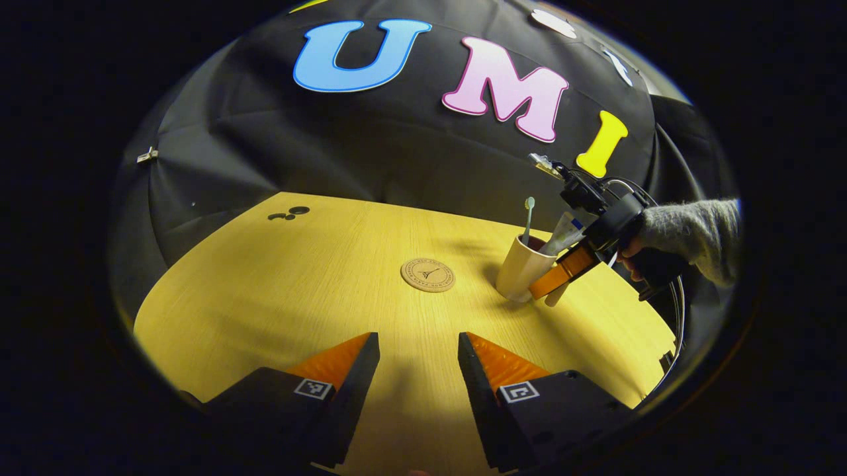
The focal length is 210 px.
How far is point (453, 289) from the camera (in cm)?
31.9
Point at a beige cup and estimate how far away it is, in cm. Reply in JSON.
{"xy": [525, 266], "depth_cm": 29.3}
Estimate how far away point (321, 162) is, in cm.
49.4
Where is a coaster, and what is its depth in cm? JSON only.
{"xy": [427, 275], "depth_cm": 33.7}
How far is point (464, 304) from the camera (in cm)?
29.0
